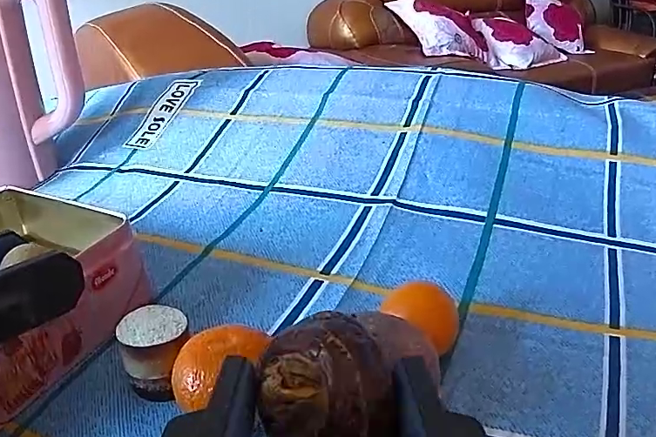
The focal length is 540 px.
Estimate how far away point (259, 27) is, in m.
2.451
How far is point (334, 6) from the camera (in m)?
2.412
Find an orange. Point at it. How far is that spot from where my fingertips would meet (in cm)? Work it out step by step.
Where the fingertips would meet: at (323, 379), depth ≈ 12.9 cm
Orange: at (204, 353), depth ≈ 19.4 cm
Ahead = object depth - fingertip depth = 19.4 - 12.9 = 6.5 cm
Right of the fingertips ≈ -4.4 cm
Down from the fingertips ≈ 0.9 cm
Total distance = √(ahead² + right² + down²) = √(6.5² + (-4.4)² + 0.9²) = 7.9 cm
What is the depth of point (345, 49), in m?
2.332
